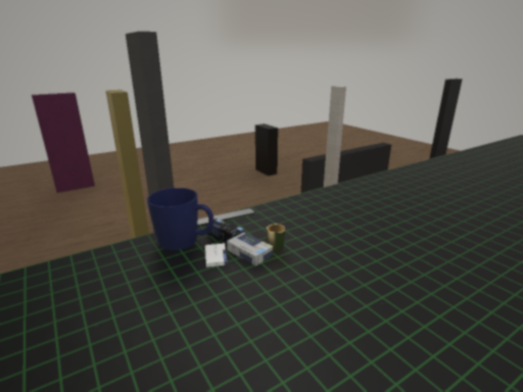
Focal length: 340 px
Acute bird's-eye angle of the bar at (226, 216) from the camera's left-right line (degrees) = 26
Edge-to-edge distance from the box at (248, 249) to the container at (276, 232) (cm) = 0.8
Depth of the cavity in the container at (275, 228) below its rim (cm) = 3.4
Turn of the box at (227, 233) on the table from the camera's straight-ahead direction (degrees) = 53
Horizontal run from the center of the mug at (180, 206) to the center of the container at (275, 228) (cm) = 18.2
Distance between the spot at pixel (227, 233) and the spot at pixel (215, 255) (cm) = 5.6
